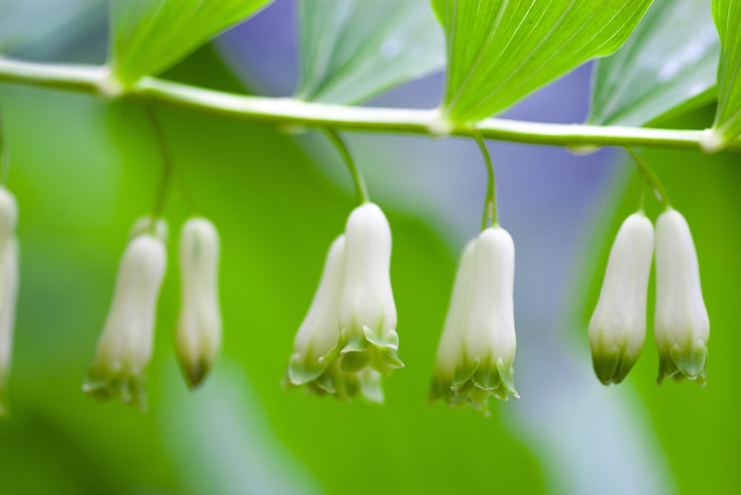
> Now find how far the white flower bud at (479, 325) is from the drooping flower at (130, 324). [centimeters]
Best guess: 4.2 centimeters.
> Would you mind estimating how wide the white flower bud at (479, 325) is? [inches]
Just about 0.3 inches.
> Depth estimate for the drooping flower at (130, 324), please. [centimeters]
That's 12.7 centimeters.
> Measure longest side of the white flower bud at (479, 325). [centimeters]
Roughly 1.8 centimeters.
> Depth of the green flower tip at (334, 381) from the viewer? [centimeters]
Maybe 11.5 centimeters.
